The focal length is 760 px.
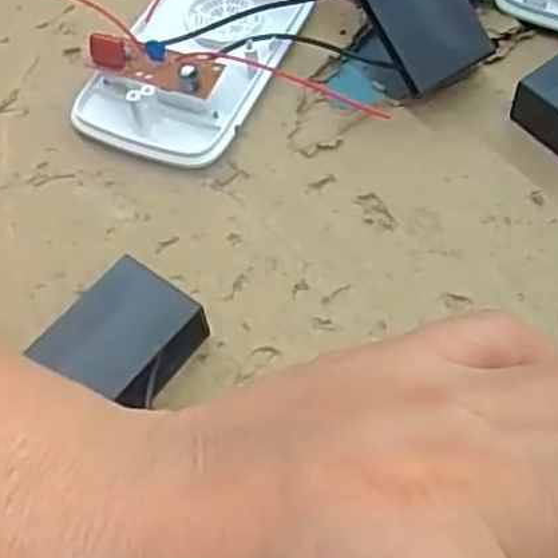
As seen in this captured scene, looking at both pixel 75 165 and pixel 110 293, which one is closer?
pixel 110 293

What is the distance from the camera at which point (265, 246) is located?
9.30 inches

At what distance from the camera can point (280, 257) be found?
0.234 m

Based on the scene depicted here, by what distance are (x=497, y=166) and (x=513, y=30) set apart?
6.0 centimetres

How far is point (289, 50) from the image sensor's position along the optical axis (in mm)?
267

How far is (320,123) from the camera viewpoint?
25.8 centimetres

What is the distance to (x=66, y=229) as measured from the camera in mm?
245

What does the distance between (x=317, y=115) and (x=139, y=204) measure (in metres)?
0.068

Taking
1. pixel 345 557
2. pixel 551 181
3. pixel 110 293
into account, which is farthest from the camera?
pixel 551 181

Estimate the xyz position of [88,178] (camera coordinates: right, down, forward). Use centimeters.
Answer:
(-6.3, -3.4, 25.6)

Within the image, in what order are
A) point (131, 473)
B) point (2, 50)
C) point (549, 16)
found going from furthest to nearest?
point (2, 50) > point (549, 16) > point (131, 473)

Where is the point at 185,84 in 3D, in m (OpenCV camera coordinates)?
(-0.030, -0.063, 0.245)

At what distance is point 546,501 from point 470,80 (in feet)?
0.598

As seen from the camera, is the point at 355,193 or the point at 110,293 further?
the point at 355,193

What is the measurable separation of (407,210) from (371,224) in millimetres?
12

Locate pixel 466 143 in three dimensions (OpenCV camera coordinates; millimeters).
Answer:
(62, -45, 247)

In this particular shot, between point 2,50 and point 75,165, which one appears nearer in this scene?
point 75,165

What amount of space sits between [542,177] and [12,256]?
169 mm

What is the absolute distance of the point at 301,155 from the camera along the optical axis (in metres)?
0.253

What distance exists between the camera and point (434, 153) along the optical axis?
0.246 metres

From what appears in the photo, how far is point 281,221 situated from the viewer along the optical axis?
241 mm

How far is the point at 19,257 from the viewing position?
0.799 feet
